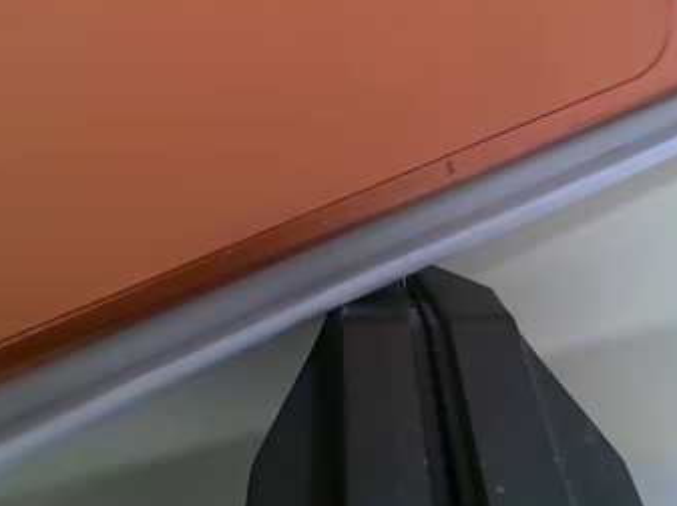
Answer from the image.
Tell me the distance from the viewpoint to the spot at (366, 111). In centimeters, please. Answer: 8.3 centimeters
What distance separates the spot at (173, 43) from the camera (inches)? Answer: 3.0 inches
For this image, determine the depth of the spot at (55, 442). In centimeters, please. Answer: 7.6 centimeters
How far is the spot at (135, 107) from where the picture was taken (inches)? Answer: 3.0 inches
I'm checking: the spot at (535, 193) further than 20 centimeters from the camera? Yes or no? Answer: No
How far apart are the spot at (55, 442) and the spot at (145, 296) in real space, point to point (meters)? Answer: 0.016 meters
